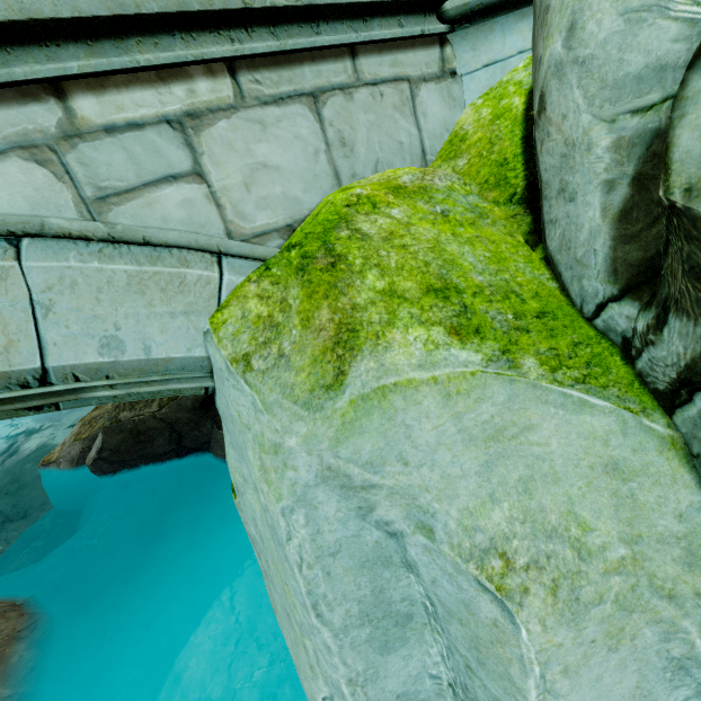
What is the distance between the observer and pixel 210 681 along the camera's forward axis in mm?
4433

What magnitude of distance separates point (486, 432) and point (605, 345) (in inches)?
25.6

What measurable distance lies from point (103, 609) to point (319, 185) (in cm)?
687

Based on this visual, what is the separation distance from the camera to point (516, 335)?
1.55 meters

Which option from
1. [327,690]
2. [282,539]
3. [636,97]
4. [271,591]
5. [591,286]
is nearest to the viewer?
[636,97]

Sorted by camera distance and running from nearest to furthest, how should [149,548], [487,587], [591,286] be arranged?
1. [487,587]
2. [591,286]
3. [149,548]

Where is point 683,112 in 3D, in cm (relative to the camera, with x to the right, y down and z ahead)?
(77, -55, 82)

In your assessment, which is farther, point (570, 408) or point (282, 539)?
point (282, 539)

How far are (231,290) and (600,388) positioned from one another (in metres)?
1.83

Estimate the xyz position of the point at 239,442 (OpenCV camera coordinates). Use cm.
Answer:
(-62, 52, 204)

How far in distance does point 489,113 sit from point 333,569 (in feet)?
10.4

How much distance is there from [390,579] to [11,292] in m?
2.14

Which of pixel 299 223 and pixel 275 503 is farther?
pixel 299 223

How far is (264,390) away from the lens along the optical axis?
1611 mm

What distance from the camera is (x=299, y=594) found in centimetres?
172

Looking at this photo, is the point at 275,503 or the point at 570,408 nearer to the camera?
the point at 570,408

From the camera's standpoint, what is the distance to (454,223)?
6.62 ft

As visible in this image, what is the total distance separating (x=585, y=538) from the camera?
4.50 feet

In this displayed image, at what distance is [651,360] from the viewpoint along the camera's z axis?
1336 mm

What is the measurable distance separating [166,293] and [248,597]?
4988 millimetres

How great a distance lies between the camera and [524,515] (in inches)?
55.5

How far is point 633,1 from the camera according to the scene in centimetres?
111

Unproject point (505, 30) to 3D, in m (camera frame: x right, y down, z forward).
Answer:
(1.15, -2.37, 2.67)
